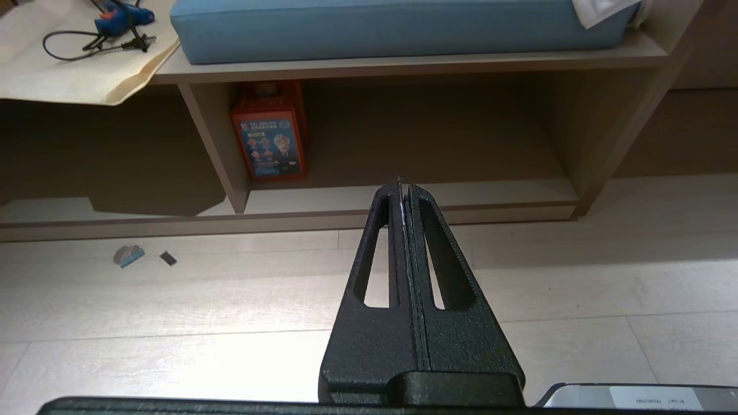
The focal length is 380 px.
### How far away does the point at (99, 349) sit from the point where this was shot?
It's roughly 73.9 centimeters from the lens.

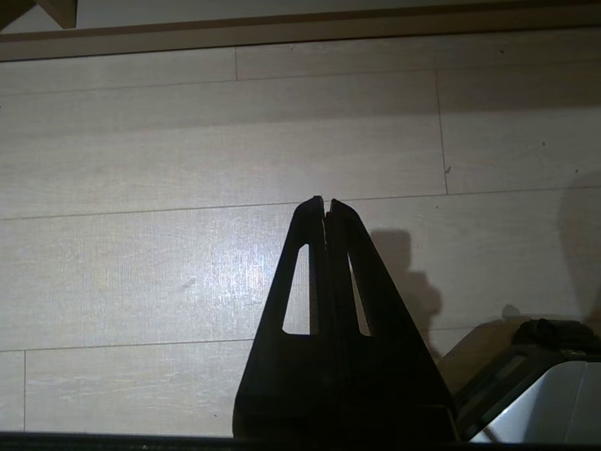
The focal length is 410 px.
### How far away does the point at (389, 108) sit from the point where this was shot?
It's roughly 62.5 centimeters from the lens.

